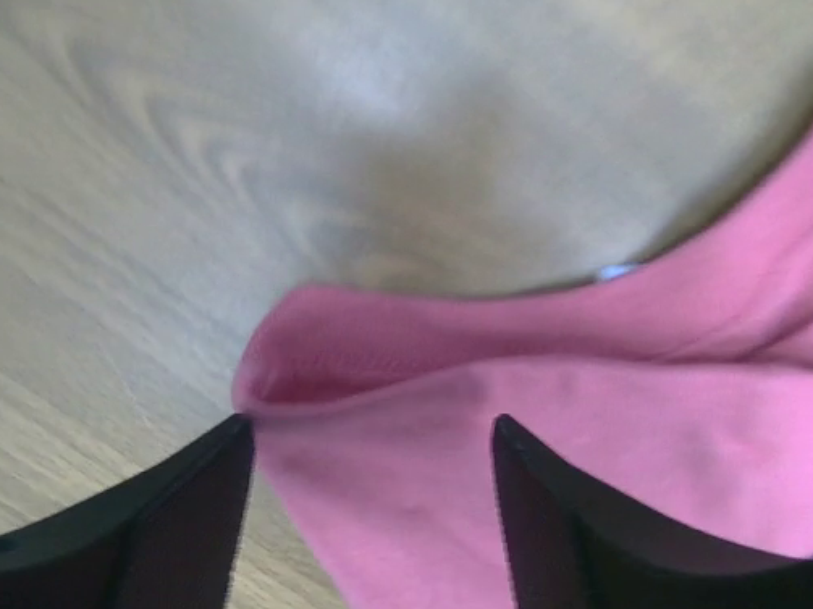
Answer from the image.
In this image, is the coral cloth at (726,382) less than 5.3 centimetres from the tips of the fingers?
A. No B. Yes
A
